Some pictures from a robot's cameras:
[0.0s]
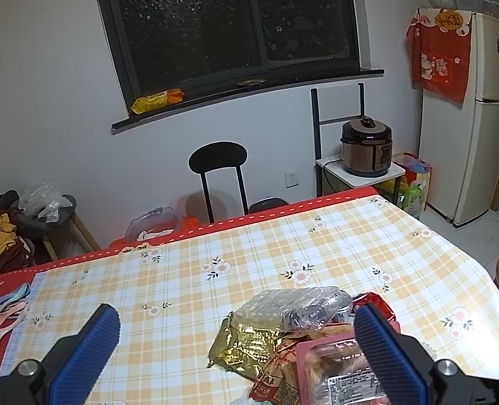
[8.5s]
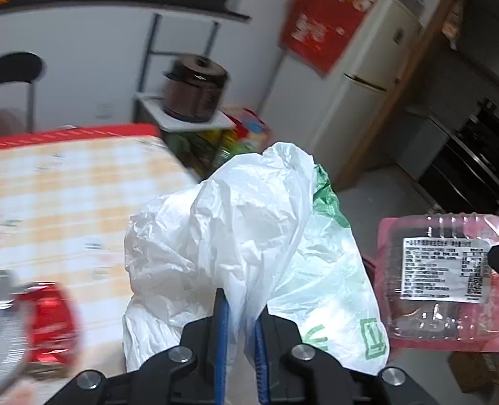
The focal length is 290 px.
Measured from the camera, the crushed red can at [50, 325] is 22.3 cm away.
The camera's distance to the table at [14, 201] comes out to 35.2 cm.
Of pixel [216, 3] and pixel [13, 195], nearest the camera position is pixel [13, 195].
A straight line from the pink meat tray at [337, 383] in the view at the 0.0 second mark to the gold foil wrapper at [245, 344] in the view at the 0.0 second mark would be 20.3 cm long.
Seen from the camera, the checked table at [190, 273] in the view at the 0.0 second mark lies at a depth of 63.6 cm.
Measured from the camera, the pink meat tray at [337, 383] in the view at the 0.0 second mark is 26.7 cm away.
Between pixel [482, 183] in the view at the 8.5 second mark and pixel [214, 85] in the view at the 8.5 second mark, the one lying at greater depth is pixel [482, 183] in the view at the 8.5 second mark.
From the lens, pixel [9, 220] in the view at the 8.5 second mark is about 32.7 cm away.
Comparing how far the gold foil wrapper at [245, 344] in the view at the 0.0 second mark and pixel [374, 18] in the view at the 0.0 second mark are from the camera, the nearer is the gold foil wrapper at [245, 344] in the view at the 0.0 second mark.
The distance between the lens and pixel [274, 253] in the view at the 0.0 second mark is 65.1 cm.
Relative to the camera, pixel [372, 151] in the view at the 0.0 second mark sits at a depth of 135.1 cm.
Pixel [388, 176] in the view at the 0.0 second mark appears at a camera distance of 144.6 cm.
